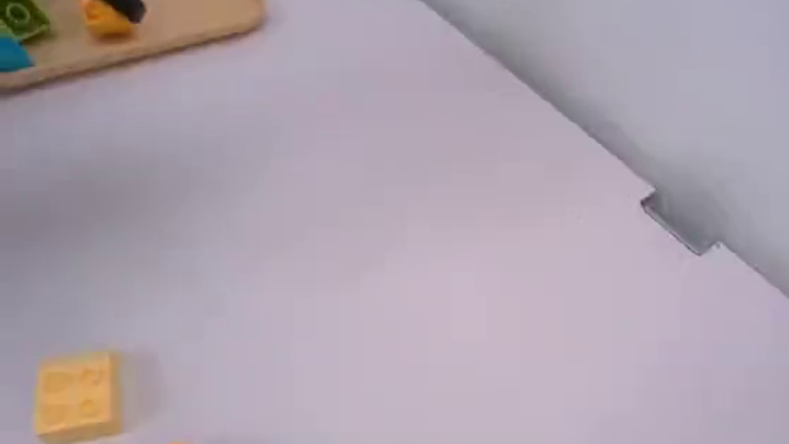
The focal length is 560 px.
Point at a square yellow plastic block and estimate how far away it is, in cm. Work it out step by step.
Location: (77, 405)
Opposite edges: (72, 358), (79, 440)
Size in pixels = √((79 - 72)² + (440 - 358)²) = 82 px
Real size ≈ 4.1 cm
Distance from the camera = focal length · real size / size in pixels = 560 · 4.1 / 82 = 28.0 cm
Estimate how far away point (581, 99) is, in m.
0.51
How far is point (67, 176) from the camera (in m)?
0.36
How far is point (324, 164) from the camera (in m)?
0.41
